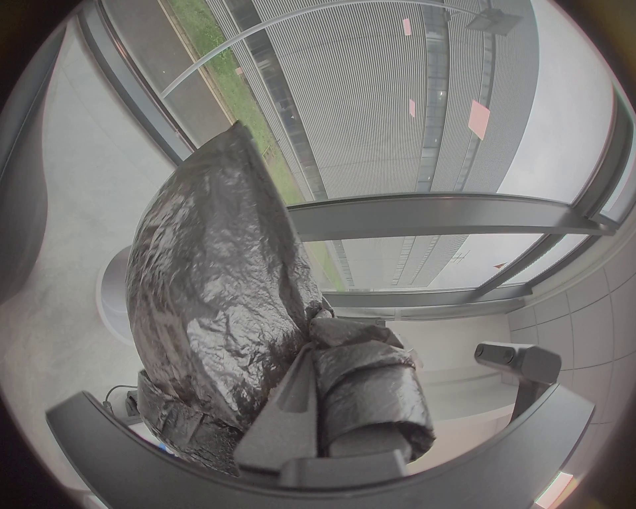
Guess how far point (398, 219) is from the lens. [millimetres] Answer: The camera is 601 millimetres from point (398, 219).
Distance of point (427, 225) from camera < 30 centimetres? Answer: no
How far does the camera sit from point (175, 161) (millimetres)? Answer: Maybe 459 millimetres.
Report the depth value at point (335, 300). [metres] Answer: 1.961 metres from the camera.
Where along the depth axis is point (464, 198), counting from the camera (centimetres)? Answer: 55.7 centimetres from the camera.
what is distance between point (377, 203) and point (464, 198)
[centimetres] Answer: It comes to 38.0 centimetres.
